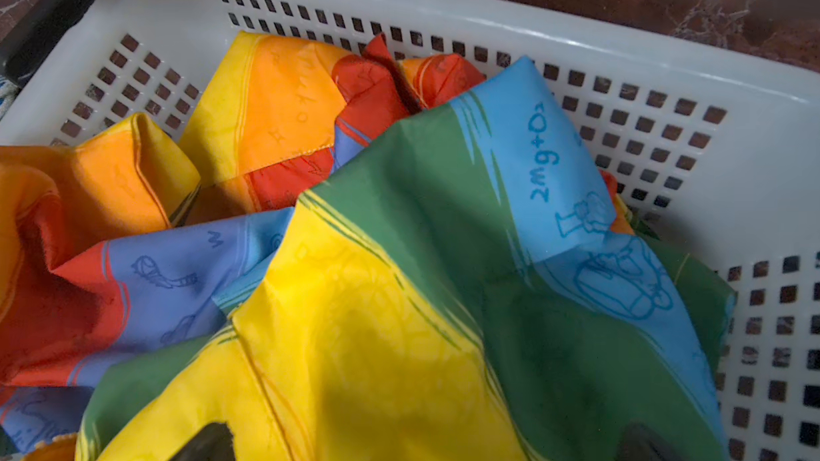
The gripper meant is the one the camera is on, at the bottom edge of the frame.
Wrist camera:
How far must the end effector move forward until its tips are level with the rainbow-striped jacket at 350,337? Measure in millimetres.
24 millimetres.
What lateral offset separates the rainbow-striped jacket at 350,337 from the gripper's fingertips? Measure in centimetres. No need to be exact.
Left: 2 centimetres.
